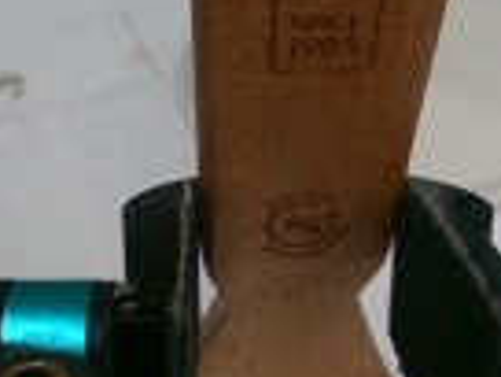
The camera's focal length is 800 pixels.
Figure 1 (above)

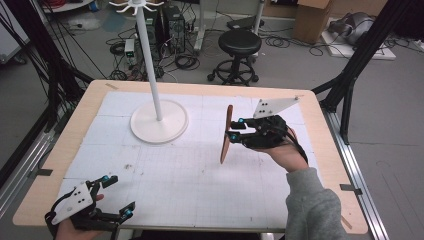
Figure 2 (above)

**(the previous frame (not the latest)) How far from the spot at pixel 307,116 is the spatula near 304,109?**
1 millimetre

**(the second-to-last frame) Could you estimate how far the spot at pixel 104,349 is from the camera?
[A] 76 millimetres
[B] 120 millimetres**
A

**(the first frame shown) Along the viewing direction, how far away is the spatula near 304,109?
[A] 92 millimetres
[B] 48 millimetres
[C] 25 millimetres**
A

